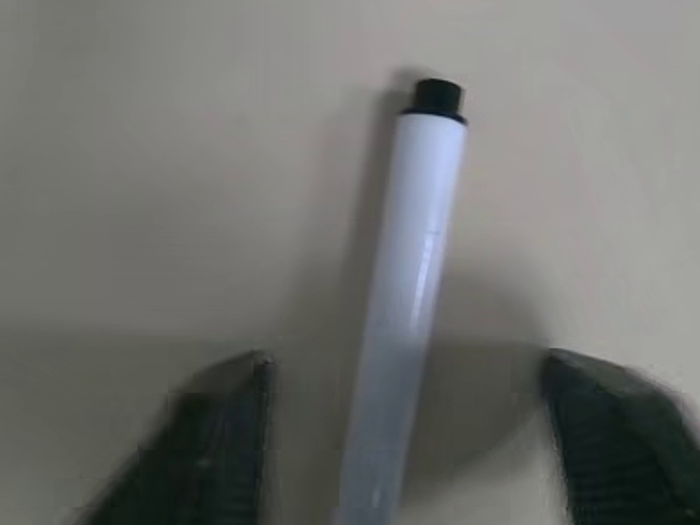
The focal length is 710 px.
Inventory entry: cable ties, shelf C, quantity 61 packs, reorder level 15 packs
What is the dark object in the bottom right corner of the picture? It is one of the gripper's fingers.
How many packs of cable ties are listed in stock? The entry lists 61 packs of cable ties.
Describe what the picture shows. A white marker with a black end lies on a plain, light surface between two dark gripper fingers.
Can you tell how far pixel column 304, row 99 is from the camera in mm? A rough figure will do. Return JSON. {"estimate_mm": 107}
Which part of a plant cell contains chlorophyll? The chloroplasts
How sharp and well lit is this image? Slightly blurry and dim
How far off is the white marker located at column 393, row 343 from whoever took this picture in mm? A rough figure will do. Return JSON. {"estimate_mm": 98}
